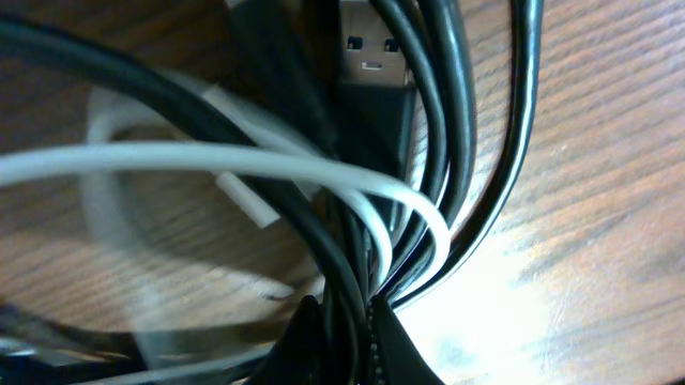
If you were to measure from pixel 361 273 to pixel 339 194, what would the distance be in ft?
0.078

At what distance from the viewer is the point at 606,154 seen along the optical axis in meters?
0.095

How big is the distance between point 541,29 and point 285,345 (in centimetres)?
8.1

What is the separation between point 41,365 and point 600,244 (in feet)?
0.582

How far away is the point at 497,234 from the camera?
0.105m

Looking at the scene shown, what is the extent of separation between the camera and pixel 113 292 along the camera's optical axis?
0.290 feet

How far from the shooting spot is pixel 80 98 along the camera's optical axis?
0.061 metres

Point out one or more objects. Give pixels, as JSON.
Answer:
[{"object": "white cable", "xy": [268, 166]}]

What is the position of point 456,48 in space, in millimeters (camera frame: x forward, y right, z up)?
(65, 21, 27)

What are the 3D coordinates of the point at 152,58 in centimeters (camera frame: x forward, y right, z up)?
(6.0, -3.4, 2.4)

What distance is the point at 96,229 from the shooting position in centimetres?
7.7

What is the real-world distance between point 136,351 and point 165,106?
0.265 feet

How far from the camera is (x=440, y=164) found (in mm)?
80

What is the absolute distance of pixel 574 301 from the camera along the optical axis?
5.47 inches

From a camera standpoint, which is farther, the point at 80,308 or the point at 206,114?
the point at 80,308

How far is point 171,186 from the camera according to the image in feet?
0.241

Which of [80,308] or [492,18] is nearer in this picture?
[492,18]

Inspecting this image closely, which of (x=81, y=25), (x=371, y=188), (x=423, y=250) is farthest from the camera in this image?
(x=423, y=250)
